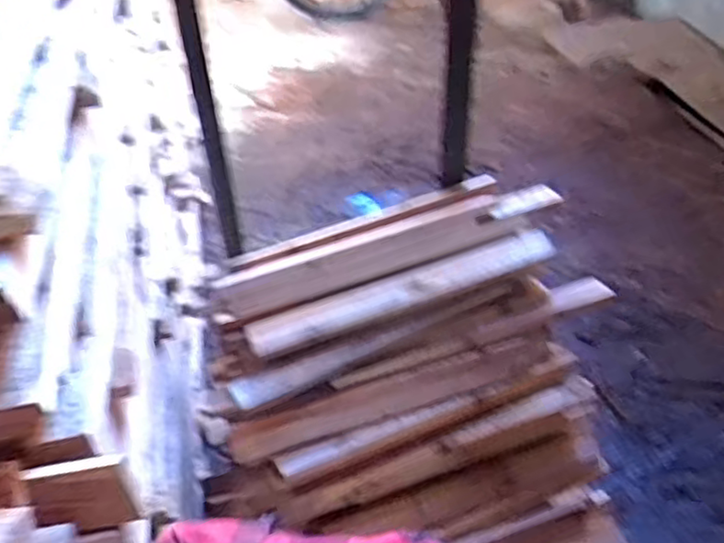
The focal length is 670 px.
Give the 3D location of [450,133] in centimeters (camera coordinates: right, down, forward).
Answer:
(15.1, -23.4, 114.9)

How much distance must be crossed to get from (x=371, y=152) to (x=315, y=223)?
0.394 meters

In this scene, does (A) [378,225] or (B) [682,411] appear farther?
(B) [682,411]

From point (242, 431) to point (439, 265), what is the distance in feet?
1.294

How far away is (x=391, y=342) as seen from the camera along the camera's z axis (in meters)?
1.024

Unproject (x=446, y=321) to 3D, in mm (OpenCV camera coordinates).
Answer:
(131, 78, 1048)

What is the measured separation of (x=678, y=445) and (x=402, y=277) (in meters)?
1.001

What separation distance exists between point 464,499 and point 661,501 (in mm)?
693

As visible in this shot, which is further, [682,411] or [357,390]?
[682,411]

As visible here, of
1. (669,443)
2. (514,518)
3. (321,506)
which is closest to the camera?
(321,506)

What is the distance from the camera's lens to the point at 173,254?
147.5 cm

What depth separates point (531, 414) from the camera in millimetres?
1093

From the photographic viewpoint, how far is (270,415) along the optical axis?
3.281 ft

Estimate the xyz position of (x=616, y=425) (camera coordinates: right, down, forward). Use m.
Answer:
(0.600, 0.365, 1.584)

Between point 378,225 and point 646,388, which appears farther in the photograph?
point 646,388

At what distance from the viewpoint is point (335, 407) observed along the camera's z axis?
101.9 cm

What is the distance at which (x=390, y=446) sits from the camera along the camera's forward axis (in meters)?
1.026

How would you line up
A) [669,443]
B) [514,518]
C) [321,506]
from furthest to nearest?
[669,443] > [514,518] > [321,506]

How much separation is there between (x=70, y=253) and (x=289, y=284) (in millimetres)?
449

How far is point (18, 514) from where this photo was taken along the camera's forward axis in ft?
1.554

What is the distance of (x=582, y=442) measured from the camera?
1114 millimetres

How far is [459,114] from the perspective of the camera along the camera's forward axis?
3.610 ft

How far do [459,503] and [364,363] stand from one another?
286 mm
